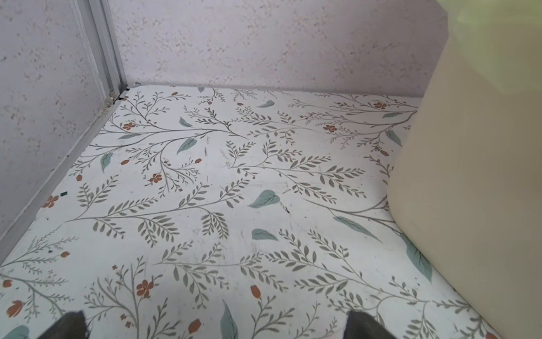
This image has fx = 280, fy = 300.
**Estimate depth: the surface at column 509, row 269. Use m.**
Estimated at 0.191 meters.

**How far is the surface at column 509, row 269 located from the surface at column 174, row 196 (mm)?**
Straight line: 245 millimeters.

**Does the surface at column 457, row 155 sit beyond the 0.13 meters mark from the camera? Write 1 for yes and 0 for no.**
1

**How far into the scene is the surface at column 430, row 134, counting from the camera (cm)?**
That's 22.1 centimeters.

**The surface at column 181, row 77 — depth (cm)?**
Maybe 46.3 centimeters.

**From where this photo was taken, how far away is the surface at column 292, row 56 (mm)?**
Looks like 451 millimeters.

